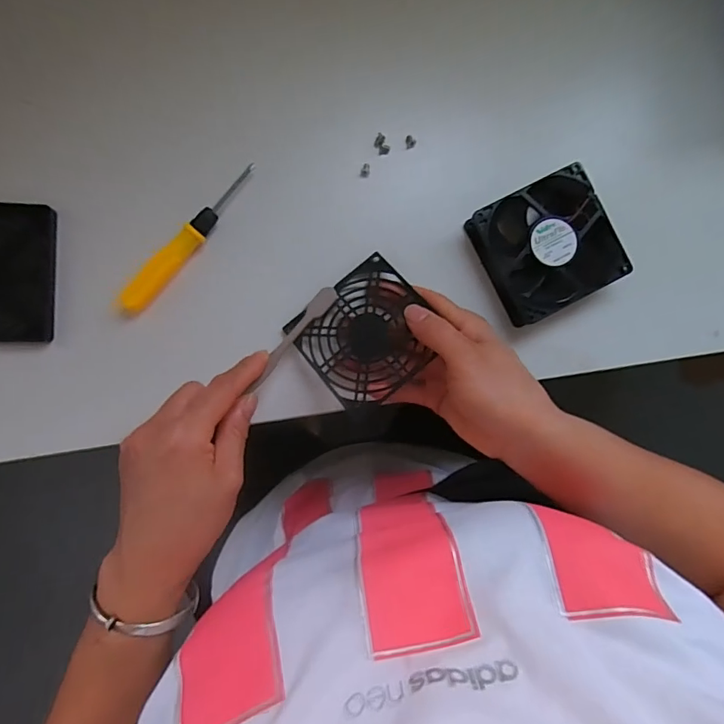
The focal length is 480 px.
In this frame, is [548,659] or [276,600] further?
[276,600]

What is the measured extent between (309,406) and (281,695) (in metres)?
0.185

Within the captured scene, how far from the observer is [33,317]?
0.340 metres

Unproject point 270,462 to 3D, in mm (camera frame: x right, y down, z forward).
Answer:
(-123, 136, 642)

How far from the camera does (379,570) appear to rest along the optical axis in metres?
0.253

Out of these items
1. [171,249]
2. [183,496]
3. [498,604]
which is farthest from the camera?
[171,249]

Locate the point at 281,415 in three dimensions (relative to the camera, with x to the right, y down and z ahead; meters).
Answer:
(-0.059, 0.039, 0.351)

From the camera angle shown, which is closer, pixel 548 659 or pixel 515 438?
pixel 548 659

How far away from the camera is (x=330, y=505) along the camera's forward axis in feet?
1.398

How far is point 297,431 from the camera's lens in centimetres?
65.9

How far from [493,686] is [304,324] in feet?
0.780

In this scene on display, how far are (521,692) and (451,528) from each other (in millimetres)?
86

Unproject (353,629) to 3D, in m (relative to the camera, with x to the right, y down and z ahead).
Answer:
(-0.004, 0.130, 0.231)

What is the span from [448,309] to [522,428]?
93 millimetres

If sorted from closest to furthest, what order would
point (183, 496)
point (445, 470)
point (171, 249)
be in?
point (183, 496) → point (171, 249) → point (445, 470)

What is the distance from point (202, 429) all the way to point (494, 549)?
0.586 feet

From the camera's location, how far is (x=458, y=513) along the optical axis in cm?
28.8

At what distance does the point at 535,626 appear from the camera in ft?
0.722

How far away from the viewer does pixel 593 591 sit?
0.230m

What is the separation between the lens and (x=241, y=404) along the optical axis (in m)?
0.320

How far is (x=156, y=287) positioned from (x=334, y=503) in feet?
0.761

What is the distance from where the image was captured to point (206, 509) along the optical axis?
0.926 ft

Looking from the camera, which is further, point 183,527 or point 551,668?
point 183,527
